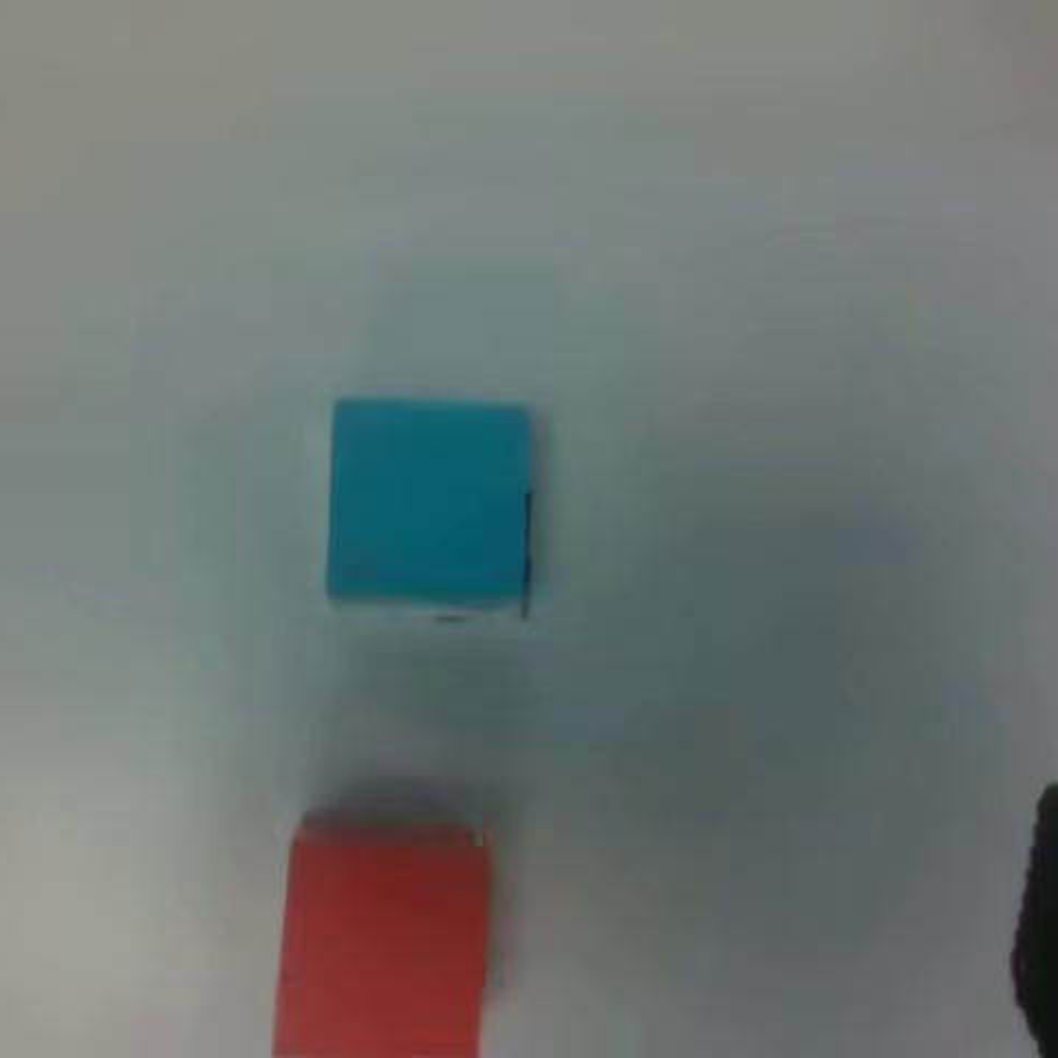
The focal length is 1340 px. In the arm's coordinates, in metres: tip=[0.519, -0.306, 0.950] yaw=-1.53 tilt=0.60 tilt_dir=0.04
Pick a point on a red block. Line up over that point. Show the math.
Red block: pixel (384, 902)
Going straight down, the gripper lands at: (399, 835)
Offset right in the picture ≈ -0.003 m
Offset up in the picture ≈ -0.013 m
Picture right, in the arm's axes = (cos(yaw), sin(yaw)) = (cos(-1.53), sin(-1.53)) = (0.041, -0.999)
Picture up, in the arm's axes = (-sin(yaw), cos(yaw)) = (0.999, 0.041)
Move = offset right × picture right + offset up × picture up = -0.003 × (0.041, -0.999) + (-0.013) × (0.999, 0.041) = (-0.013, 0.002) m
Target = tip + move = (0.519, -0.306) + (-0.013, 0.002) = (0.506, -0.304) m
Length of the move = √((-0.013)² + 0.002²) = 0.013 m
Lined up to begin with (within 0.02 m)? 0.013 < 0.02, so yes
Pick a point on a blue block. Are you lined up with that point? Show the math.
Blue block: pixel (428, 505)
Going straight down, the gripper lands at: (399, 835)
Offset right in the picture ≈ 0.007 m
Offset up in the picture ≈ 0.068 m
Picture right, in the arm's axes = (cos(yaw), sin(yaw)) = (cos(-1.53), sin(-1.53)) = (0.041, -0.999)
Picture up, in the arm's axes = (-sin(yaw), cos(yaw)) = (0.999, 0.041)
Move = offset right × picture right + offset up × picture up = 0.007 × (0.041, -0.999) + 0.068 × (0.999, 0.041) = (0.068, -0.004) m
Target = tip + move = (0.519, -0.306) + (0.068, -0.004) = (0.587, -0.310) m
Length of the move = √(0.068² + (-0.004)²) = 0.068 m
Lined up (within 0.02 m)? 0.068 ≥ 0.02, so no
